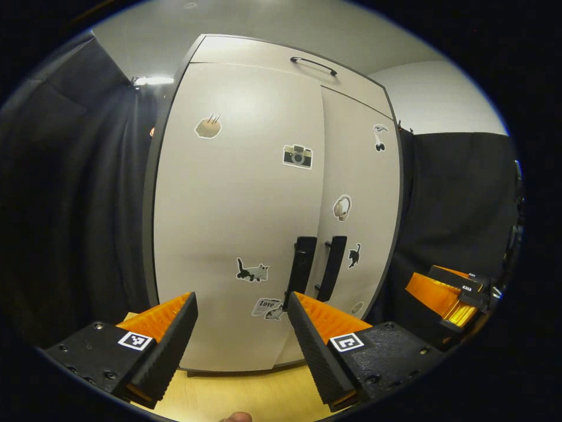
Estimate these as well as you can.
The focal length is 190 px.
* **the spot at pixel [350, 340] to the spot at pixel [123, 245] dist (centimeters):** 87.6
* **the spot at pixel [92, 281] to the spot at pixel [115, 136] dist (centimeters):** 72.5
* **the spot at pixel [136, 180] to the spot at pixel [156, 97] dist (centimeters):** 53.0
* **camera-to-spot at pixel [137, 257] distance (centimeters):** 62.8
